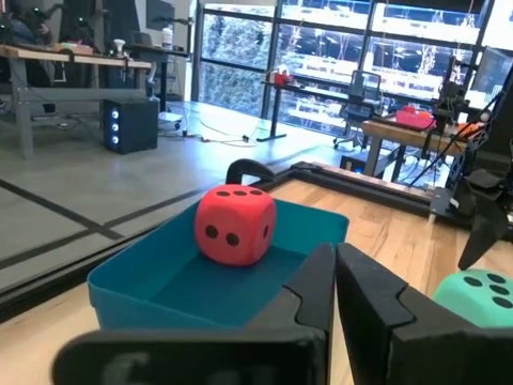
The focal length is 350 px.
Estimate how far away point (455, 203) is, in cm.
69.4
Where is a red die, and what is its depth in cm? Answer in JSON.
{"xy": [235, 210], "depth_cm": 39.6}
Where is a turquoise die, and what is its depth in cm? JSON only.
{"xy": [480, 294], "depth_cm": 30.9}
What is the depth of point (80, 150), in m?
3.228
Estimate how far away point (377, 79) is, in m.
4.098
